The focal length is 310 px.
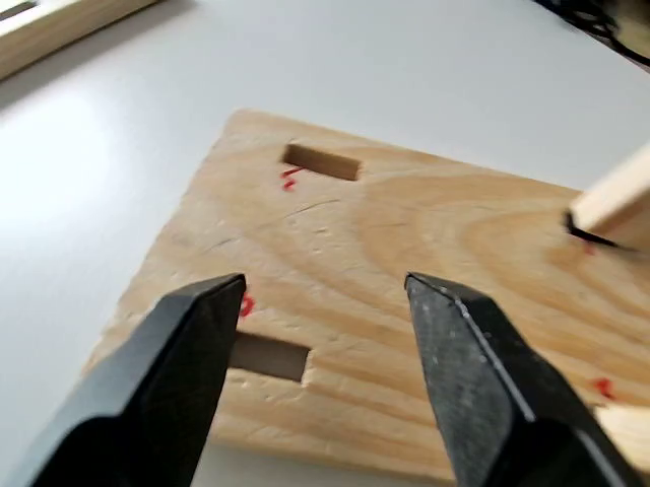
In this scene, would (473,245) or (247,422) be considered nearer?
(247,422)

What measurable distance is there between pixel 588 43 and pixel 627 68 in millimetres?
45

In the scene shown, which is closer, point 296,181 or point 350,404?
point 350,404

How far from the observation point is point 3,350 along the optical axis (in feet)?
0.397

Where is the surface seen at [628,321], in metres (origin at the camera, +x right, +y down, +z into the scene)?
(0.132, 0.026, 0.133)

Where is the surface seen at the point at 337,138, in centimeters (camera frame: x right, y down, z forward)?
(0.7, -6.3, 15.9)

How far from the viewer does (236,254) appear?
12.6 centimetres

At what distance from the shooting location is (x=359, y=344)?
0.115 metres

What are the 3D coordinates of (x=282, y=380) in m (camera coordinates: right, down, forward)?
(-0.015, 0.042, 0.107)

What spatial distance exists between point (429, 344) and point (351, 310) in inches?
1.63

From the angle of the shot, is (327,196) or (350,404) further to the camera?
(327,196)

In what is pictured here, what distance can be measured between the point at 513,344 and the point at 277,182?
0.115 metres

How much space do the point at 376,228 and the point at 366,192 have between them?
0.067 feet

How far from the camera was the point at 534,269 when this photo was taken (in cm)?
14.0

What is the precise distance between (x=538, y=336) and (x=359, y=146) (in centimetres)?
11.8

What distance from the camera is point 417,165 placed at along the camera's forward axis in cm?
15.8

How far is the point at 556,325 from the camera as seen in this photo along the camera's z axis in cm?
12.9

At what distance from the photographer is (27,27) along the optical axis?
176mm

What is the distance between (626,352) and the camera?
12.7 centimetres

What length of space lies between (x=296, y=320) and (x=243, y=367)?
25 millimetres

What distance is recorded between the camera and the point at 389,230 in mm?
139
